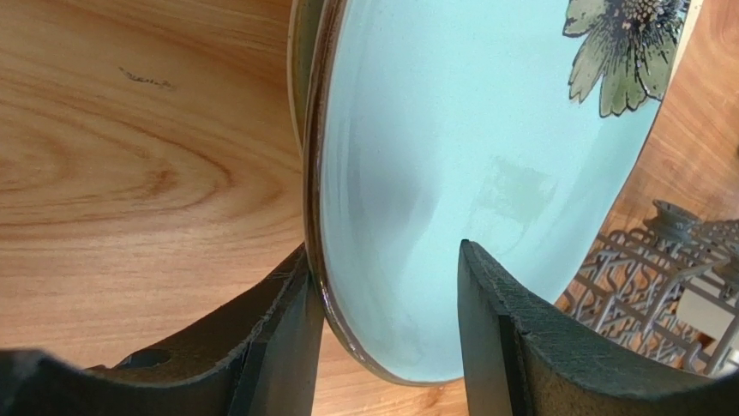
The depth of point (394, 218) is 14 centimeters.
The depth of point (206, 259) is 17 centimeters.
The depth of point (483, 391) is 10 centimeters.
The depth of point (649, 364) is 7 centimeters.
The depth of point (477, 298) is 10 centimeters.
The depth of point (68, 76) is 12 centimeters.
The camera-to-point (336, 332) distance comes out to 13 centimeters.
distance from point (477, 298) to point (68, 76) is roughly 10 centimeters
